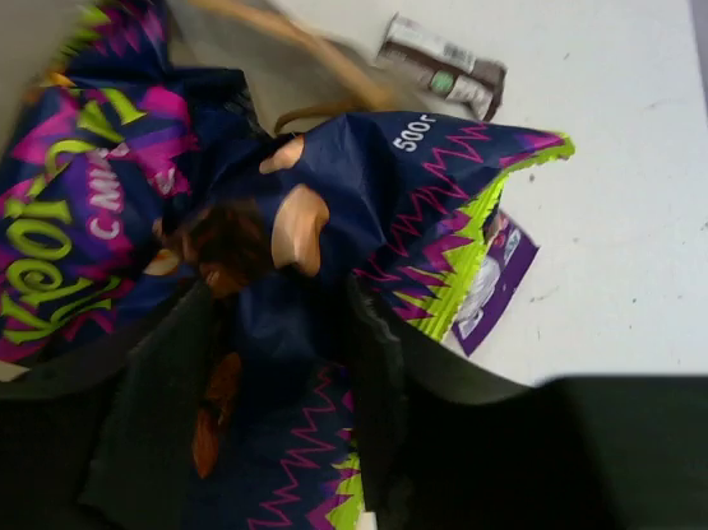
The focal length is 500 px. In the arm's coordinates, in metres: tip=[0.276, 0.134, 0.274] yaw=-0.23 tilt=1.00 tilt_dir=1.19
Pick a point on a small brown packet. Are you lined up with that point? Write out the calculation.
Small brown packet: pixel (443, 68)
Going straight down, the gripper lands at: (279, 287)
Error right in the picture ≈ 0.186 m
Error up in the picture ≈ 0.186 m
Picture right, in the arm's axes = (cos(yaw), sin(yaw)) = (cos(-0.23), sin(-0.23)) = (0.974, -0.228)
Picture up, in the arm's axes = (-sin(yaw), cos(yaw)) = (0.228, 0.974)
Move = error right · picture right + error up · picture up = 0.186 · (0.974, -0.228) + 0.186 · (0.228, 0.974) = (0.224, 0.139) m
Goal = tip + move = (0.276, 0.134) + (0.224, 0.139) = (0.500, 0.273) m
Length of the move = √(0.224² + 0.139²) = 0.264 m
Lined up (within 0.02 m)? 0.264 ≥ 0.02, so no
